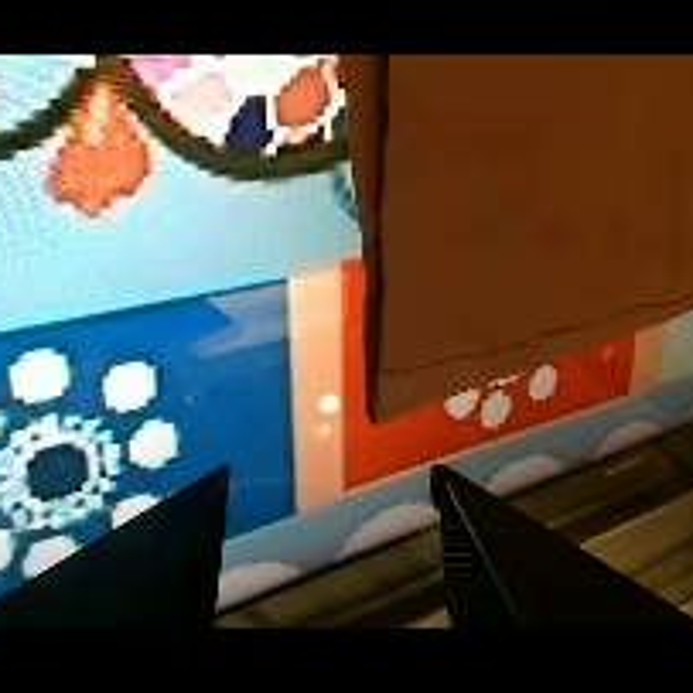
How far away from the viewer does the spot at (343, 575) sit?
Looks like 25.4 centimetres.
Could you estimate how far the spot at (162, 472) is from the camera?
The spot at (162, 472) sits about 20.8 centimetres away.
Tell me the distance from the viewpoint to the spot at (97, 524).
About 20.3 centimetres from the camera.
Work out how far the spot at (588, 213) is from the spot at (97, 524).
That's roughly 17.1 centimetres.
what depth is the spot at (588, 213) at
Close to 25.8 centimetres.
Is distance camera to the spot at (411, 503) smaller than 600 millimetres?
yes
